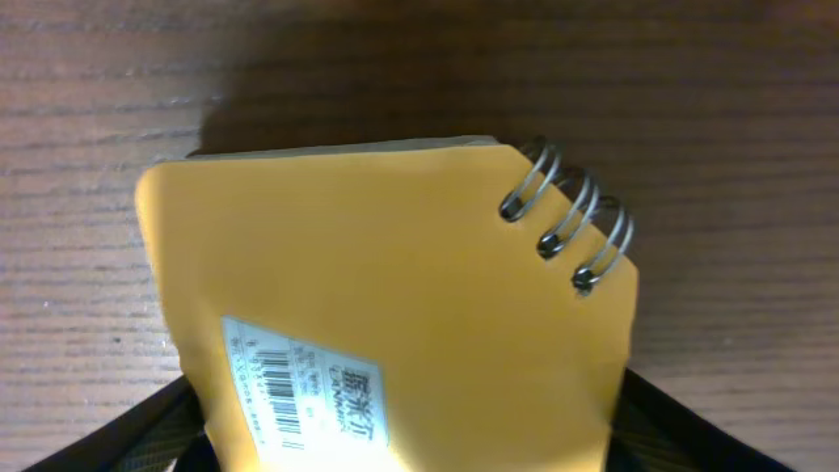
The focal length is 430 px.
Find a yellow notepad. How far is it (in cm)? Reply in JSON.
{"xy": [397, 346], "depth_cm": 6.8}
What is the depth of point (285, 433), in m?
0.073
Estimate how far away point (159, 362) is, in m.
0.097
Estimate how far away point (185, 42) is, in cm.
7.0
